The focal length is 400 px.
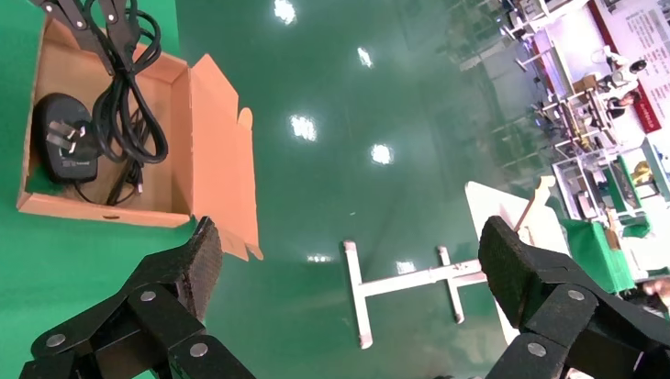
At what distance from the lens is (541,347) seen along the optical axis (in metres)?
0.080

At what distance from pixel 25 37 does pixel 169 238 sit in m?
0.292

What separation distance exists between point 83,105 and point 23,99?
2.45 inches

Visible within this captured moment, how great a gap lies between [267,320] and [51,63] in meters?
0.504

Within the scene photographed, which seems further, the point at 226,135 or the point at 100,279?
the point at 226,135

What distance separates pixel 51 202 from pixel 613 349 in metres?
0.455

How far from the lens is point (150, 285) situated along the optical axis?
0.325 ft

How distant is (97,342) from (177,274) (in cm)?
2.5

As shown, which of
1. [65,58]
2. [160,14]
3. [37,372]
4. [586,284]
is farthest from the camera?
[160,14]

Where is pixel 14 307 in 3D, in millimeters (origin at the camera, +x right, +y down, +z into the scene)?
(-310, 114, 370)

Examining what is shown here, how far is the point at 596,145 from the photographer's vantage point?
15.888 ft

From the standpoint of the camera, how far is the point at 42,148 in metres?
0.423

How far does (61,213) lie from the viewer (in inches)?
16.36

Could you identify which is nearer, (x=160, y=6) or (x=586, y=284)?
(x=586, y=284)

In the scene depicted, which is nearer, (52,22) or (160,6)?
(52,22)

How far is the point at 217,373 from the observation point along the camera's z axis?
73 mm

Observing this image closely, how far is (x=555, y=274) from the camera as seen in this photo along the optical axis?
4.31 inches

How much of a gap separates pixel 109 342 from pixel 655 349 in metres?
0.120

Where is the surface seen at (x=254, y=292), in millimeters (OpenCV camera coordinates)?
(-144, 185, 708)

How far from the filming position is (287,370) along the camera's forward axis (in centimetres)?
70.3

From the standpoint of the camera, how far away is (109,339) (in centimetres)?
8.8

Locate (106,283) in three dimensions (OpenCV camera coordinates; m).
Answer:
(-0.258, 0.106, 0.437)

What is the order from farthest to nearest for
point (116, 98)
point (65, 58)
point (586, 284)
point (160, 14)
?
point (160, 14)
point (65, 58)
point (116, 98)
point (586, 284)
